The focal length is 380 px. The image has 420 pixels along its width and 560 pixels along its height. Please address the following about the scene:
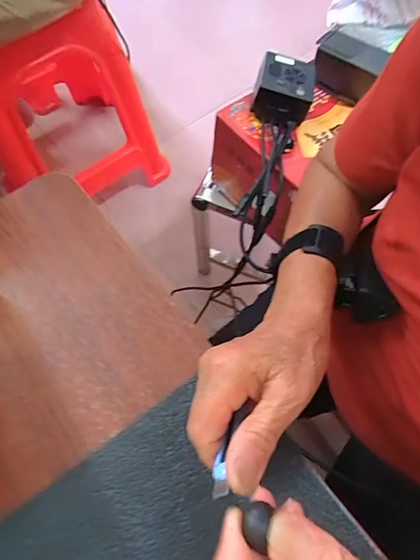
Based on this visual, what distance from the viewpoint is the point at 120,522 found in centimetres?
26.5

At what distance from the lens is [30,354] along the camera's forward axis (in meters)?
0.330

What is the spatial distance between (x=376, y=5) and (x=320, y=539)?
4.415 feet

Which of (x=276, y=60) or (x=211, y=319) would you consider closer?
(x=276, y=60)

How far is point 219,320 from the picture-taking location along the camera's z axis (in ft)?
2.896

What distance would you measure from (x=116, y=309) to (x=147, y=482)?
14.7cm

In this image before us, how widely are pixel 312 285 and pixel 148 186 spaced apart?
2.756 feet

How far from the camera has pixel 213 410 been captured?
21.4 centimetres

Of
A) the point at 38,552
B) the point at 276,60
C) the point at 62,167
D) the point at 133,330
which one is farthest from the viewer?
the point at 62,167

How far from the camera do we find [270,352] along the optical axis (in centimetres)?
22.3

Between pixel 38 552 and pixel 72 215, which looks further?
pixel 72 215

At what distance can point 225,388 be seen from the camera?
212mm

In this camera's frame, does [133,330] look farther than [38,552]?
Yes

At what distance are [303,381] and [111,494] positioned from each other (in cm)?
16.7

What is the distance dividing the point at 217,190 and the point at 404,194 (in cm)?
42.7

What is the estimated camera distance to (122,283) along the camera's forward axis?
0.357m

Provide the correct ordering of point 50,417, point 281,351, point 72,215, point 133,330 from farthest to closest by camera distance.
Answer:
point 72,215
point 133,330
point 50,417
point 281,351

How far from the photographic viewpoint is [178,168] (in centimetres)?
115.2

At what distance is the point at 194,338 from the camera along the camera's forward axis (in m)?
0.332

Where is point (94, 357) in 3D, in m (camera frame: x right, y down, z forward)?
(-0.101, 0.068, 0.331)

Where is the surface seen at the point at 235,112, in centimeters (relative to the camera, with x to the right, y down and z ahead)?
(3.6, -23.3, 52.6)

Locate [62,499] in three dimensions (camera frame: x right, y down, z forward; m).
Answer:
(-0.106, 0.159, 0.274)

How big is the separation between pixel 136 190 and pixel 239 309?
17.79 inches
